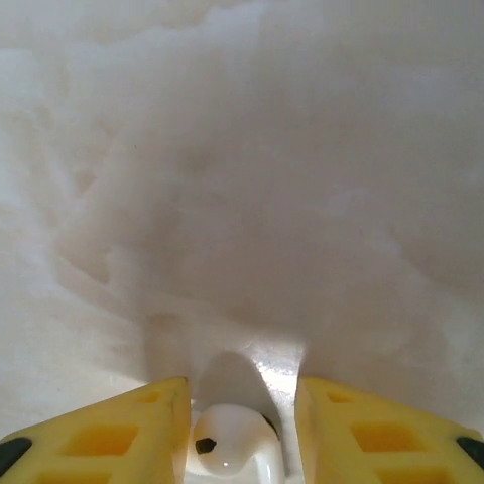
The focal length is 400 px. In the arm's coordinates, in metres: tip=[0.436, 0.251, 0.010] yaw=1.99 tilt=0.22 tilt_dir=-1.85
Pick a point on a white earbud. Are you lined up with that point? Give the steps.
White earbud: at (232, 434)
Where the gripper would land: (244, 396)
Error right in the image ≈ -0.002 m
Error up in the image ≈ -0.007 m
Image right, in the arm's axes = (cos(yaw), sin(yaw)) = (cos(1.99), sin(1.99)) = (-0.407, 0.913)
Image up, in the arm's axes = (-sin(yaw), cos(yaw)) = (-0.913, -0.407)
Move = error right · image right + error up · image up = -0.002 · (-0.407, 0.913) + (-0.007) · (-0.913, -0.407) = (0.007, 0.001) m
New position = tip + move = (0.436, 0.251) + (0.007, 0.001) = (0.443, 0.252) m
Length of the move = √(0.007² + 0.001²) = 0.007 m
Lined up (within 0.02 m)? 0.007 < 0.02, so yes
